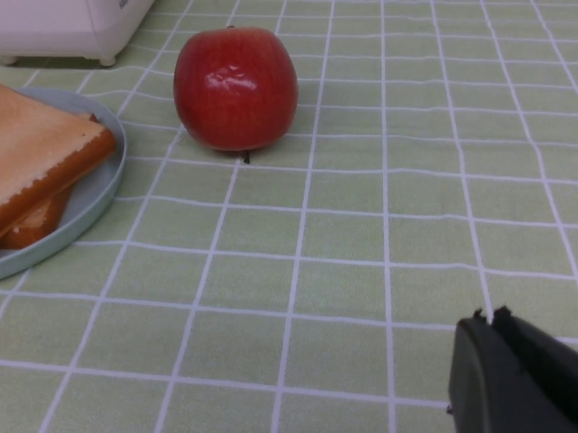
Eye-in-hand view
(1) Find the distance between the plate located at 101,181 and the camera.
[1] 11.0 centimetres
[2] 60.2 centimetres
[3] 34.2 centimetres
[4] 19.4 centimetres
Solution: 3
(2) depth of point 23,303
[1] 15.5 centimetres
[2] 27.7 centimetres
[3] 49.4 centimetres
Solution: 2
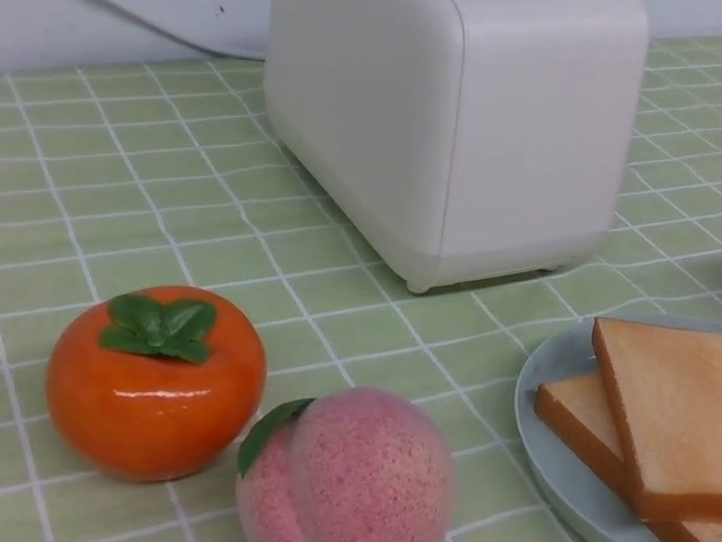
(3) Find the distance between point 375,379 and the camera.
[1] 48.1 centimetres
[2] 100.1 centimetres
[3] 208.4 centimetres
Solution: 1
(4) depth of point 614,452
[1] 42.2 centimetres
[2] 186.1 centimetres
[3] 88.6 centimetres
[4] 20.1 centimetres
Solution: 1
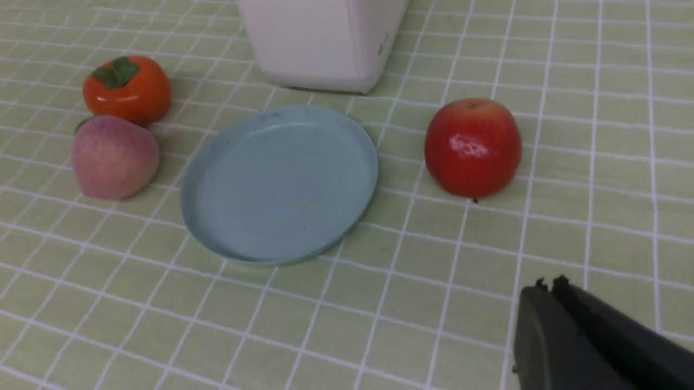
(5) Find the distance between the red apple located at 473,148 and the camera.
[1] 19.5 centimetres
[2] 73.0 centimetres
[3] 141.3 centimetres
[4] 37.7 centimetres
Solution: 4
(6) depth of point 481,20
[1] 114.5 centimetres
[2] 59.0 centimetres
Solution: 2
